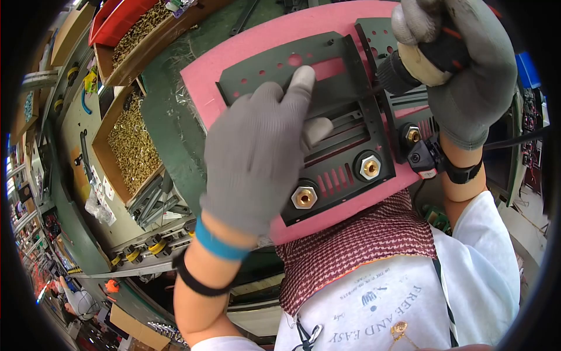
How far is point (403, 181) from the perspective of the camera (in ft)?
0.76

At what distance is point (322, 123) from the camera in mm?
157

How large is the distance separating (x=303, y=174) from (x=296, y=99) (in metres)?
0.10

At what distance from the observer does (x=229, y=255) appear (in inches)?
5.25

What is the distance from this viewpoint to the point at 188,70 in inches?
6.61

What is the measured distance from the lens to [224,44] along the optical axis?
0.16m

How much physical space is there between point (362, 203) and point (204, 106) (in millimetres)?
248

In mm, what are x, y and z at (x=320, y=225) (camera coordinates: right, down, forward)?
(57, 72, 244)

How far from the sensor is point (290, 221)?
207 mm

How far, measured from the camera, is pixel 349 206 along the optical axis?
0.24 metres

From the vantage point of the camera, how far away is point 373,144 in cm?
19.5

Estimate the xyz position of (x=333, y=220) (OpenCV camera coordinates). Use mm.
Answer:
(75, 65, 244)

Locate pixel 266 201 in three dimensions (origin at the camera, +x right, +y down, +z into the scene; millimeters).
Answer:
(-10, 19, 127)

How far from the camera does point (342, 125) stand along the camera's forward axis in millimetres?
199
